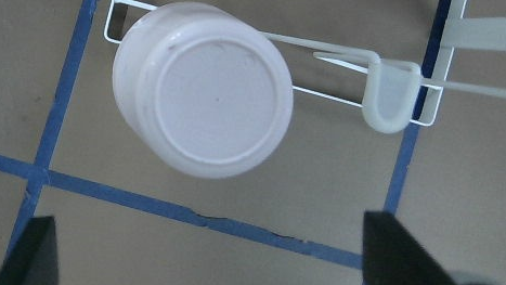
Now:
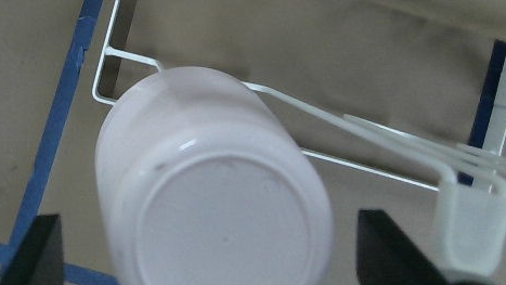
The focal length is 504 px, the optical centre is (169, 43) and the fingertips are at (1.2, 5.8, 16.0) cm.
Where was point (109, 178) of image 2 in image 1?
[131, 69]
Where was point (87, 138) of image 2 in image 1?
[99, 73]
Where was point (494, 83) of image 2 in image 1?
[440, 28]
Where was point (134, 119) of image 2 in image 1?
[149, 30]
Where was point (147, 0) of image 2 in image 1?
out of view
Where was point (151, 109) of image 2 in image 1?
[161, 21]
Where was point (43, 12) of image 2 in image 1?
out of view
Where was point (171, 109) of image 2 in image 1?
[177, 17]
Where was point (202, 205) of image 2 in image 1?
[201, 74]
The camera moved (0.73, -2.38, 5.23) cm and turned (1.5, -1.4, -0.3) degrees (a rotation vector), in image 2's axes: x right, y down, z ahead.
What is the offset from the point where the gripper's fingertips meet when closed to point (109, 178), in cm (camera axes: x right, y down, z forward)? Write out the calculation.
In image 1: (131, 69)
Lens distortion: small
Corrected for the turn = (131, 69) rotated by (-1.5, 1.4, 0.3) degrees = (143, 82)
Disparity in y = 82 - 178 = -96 px
Pixels from centre = 82 - 43 = 39 px
Depth = (focal length · move down - pixels from centre · move ahead) / disparity = (504 · (-2.38) - 39 · 5.23) / (-96) = (-1199.52 - 203.97) / (-96) = -1403.49 / (-96) = 14.6 cm
Right of the camera = (x - centre x) · depth / focal length = (109 - 169) · 14.6 / 504 = -1.7 cm
Down from the camera = (y - centre y) · depth / focal length = (178 - 43) · 14.6 / 504 = 3.9 cm
Offset = (right, down, depth) - fingertips = (-1.7, 3.9, 14.6) - (1.2, 5.8, 16.0) = (-2.9, -1.9, -1.4) cm
Between the fingers? no
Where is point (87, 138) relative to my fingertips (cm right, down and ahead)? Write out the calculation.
In image 1: (99, 73)
Lens distortion: small
Corrected for the turn = (99, 73) rotated by (-1.5, 1.4, 0.3) degrees = (111, 86)
Disparity in y = 86 - 138 = -52 px
Pixels from centre = 86 - 43 = 43 px
Depth = (focal length · move down - pixels from centre · move ahead) / disparity = (504 · (-2.38) - 43 · 5.23) / (-52) = (-1199.52 - 224.89) / (-52) = -1424.41 / (-52) = 27.4 cm
Right of the camera = (x - centre x) · depth / focal length = (87 - 169) · 27.4 / 504 = -4.5 cm
Down from the camera = (y - centre y) · depth / focal length = (138 - 43) · 27.4 / 504 = 5.2 cm
Offset = (right, down, depth) - fingertips = (-4.5, 5.2, 27.4) - (1.2, 5.8, 16.0) = (-5.7, -0.6, 11.4) cm
Between the fingers? no
